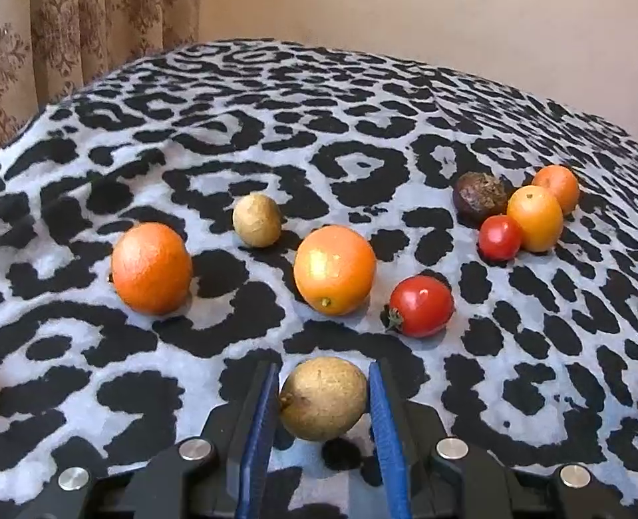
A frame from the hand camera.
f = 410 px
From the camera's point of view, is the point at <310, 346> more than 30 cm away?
no
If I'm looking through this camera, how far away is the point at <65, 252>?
Somewhere near 18.5 cm.
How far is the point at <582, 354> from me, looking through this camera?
The point at <582, 354> sits about 18.3 cm away.
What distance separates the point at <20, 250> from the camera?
It's 17.2 cm away.
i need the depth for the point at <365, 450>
I'd estimate 13.7 cm.
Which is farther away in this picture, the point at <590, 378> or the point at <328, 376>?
The point at <590, 378>.
